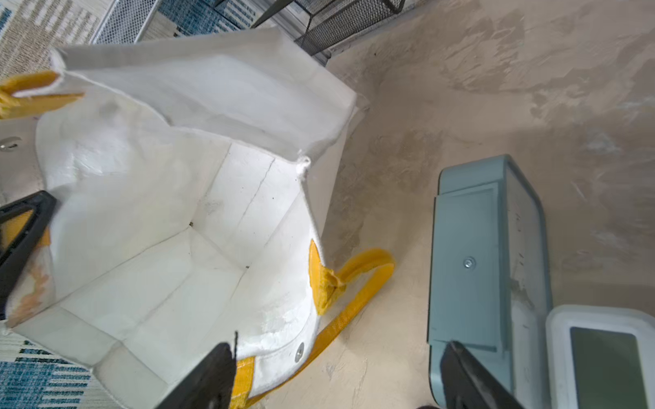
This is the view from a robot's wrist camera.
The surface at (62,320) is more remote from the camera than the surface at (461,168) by 70 mm.
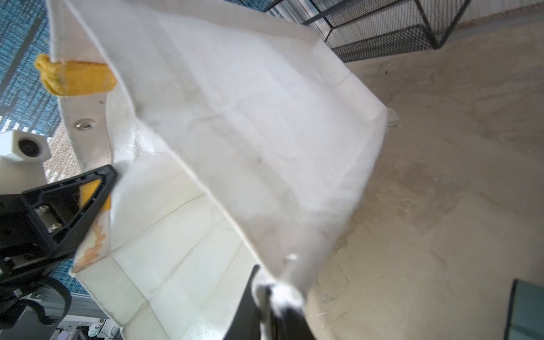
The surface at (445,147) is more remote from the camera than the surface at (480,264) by 72 mm.
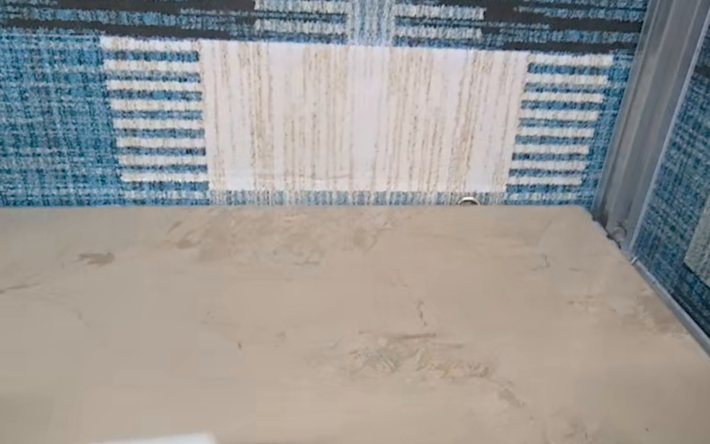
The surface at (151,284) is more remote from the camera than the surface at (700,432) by 79 mm.
